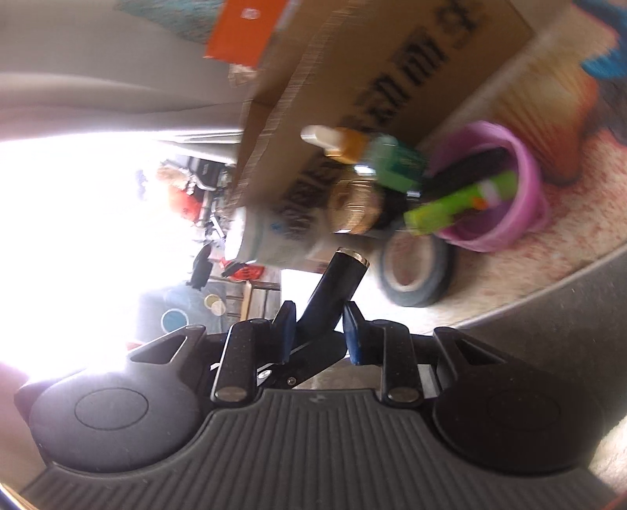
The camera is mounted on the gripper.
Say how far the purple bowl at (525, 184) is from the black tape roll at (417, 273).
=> 10.3 cm
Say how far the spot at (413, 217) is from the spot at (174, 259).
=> 244.9 cm
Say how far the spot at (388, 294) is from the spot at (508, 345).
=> 10.1 cm
